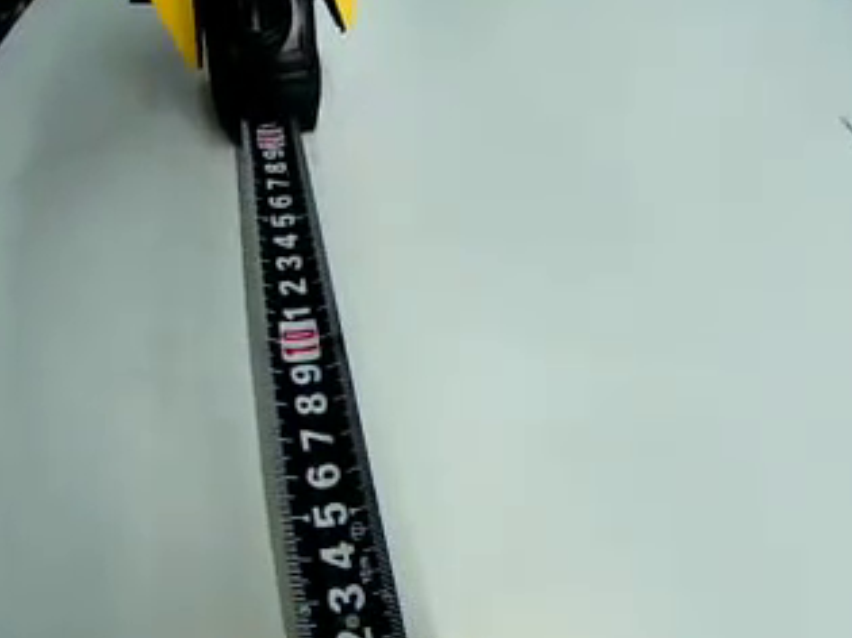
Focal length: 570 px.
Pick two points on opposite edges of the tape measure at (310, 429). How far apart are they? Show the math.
Real size ~ 2.4 cm
Edge pixels: (265, 439), (357, 419)
Apparent size = sqrt((357 - 265)**2 + (439 - 419)**2) = 94 px
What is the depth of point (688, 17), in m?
0.30
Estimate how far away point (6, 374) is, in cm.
17.3
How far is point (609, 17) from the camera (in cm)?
29.1
